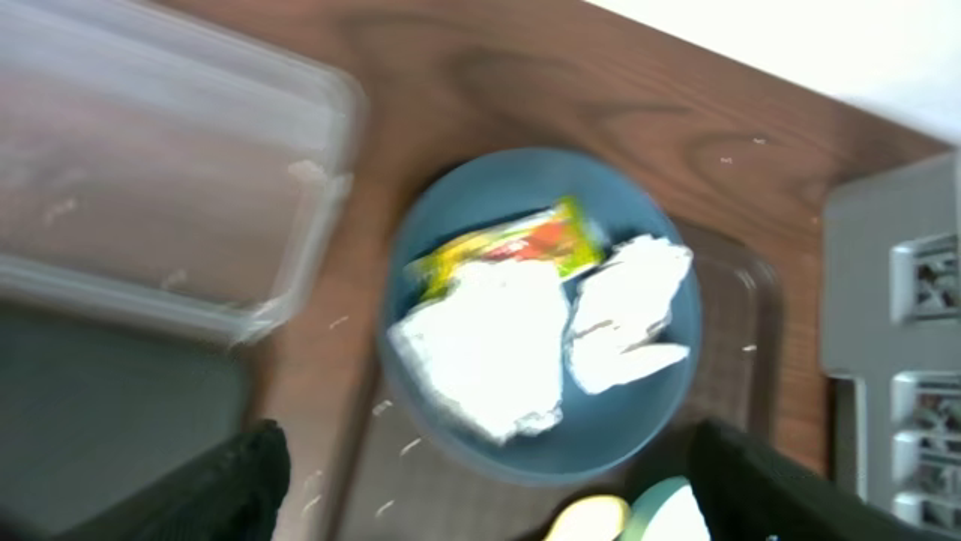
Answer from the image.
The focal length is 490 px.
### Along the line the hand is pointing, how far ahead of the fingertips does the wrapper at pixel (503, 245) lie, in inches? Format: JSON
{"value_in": 9}

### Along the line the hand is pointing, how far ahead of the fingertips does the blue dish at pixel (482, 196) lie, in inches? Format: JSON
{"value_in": 10}

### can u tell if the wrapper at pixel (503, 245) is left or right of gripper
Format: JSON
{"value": "right"}

